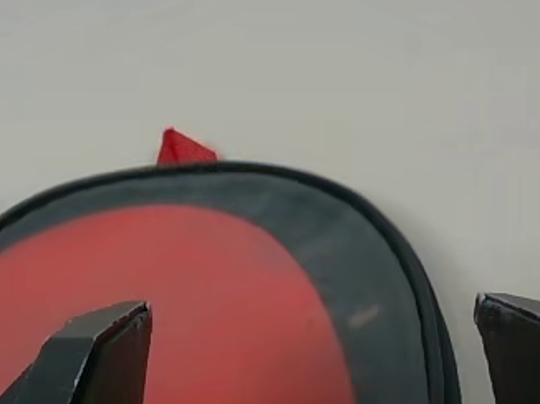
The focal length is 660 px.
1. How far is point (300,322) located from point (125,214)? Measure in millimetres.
about 82 mm
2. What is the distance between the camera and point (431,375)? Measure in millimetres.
about 147 mm
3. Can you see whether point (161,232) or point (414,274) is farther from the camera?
point (161,232)
